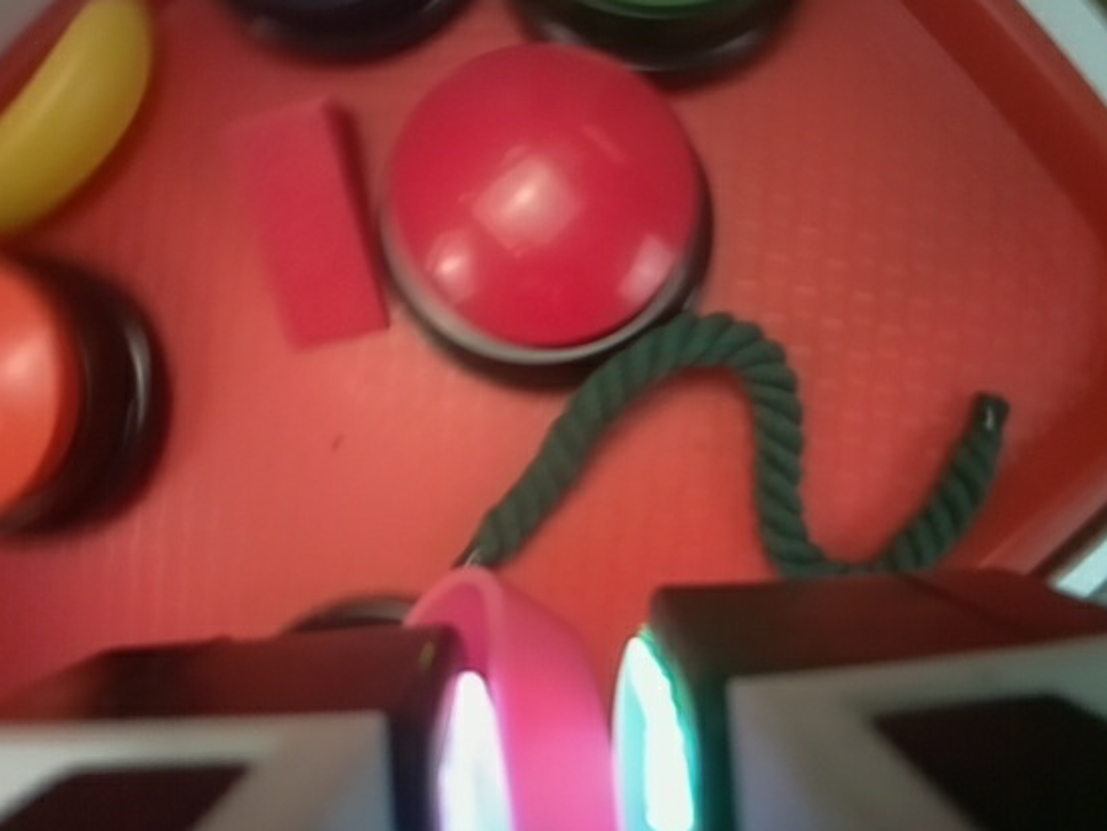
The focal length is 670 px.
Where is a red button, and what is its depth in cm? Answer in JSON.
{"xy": [547, 198], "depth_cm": 15.1}
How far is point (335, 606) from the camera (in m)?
0.184
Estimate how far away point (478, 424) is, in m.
0.186
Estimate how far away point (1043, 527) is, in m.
0.169
